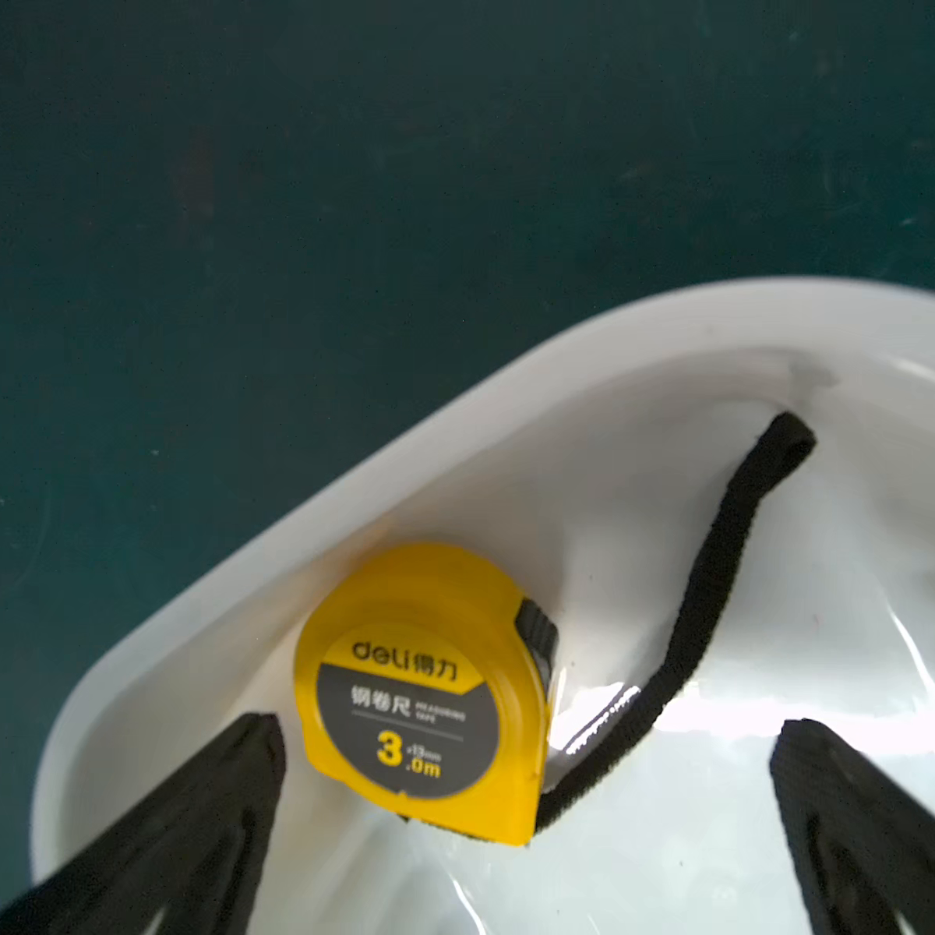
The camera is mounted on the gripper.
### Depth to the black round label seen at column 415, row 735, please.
106 mm

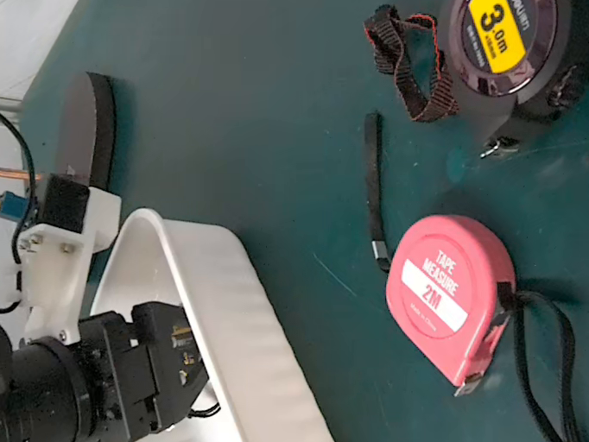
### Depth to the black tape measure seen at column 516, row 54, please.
216 mm

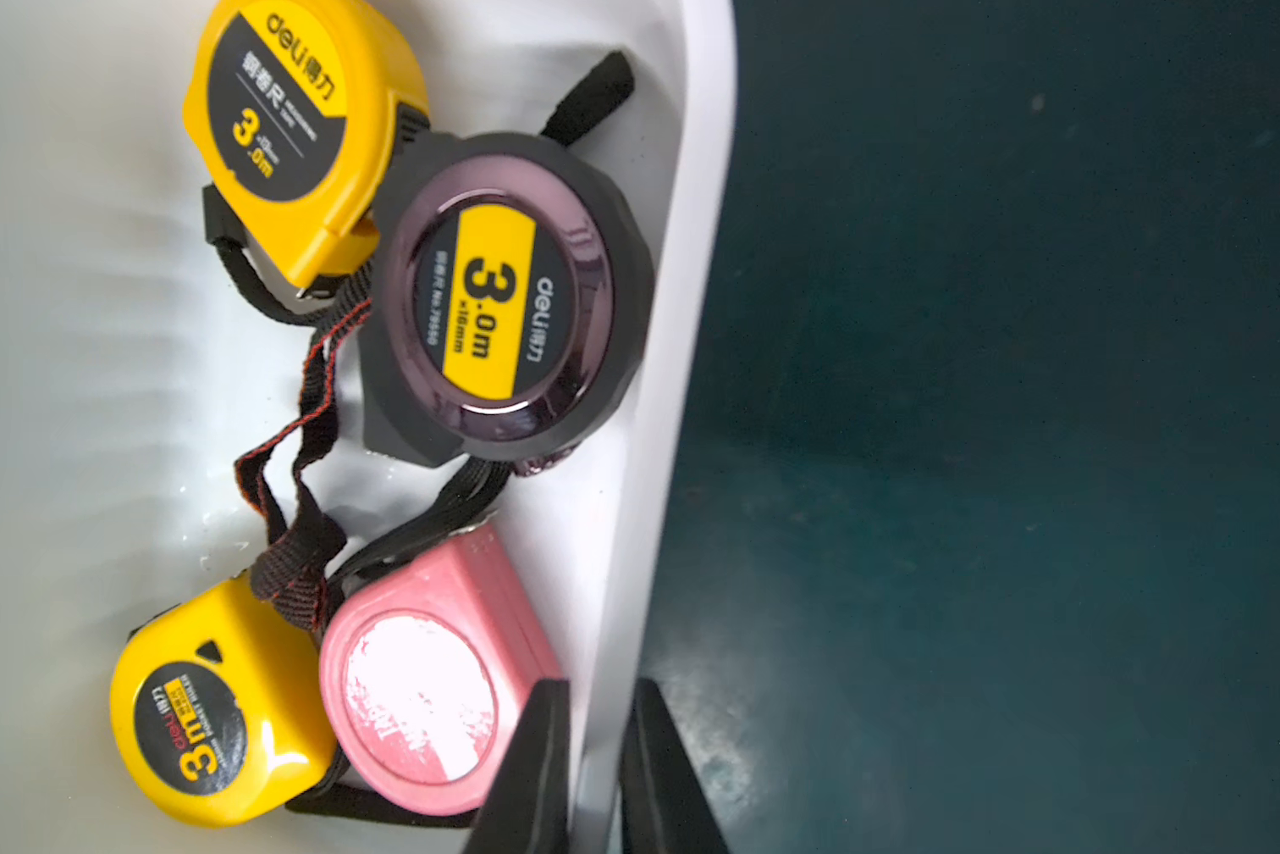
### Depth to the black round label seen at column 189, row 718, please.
144 mm

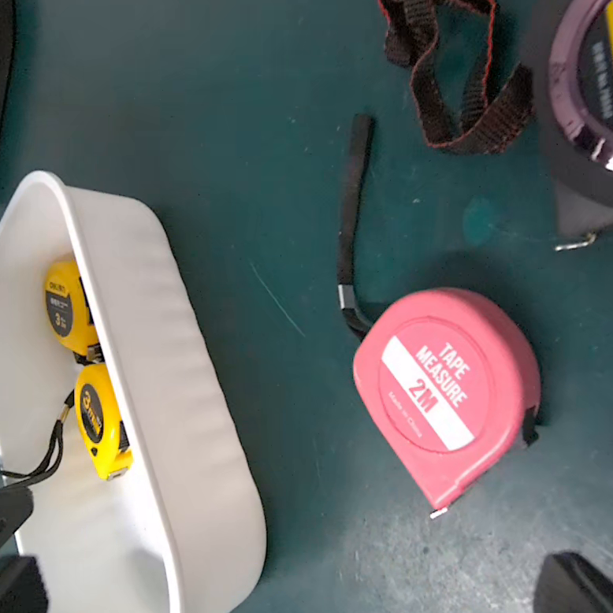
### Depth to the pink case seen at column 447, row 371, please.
176 mm

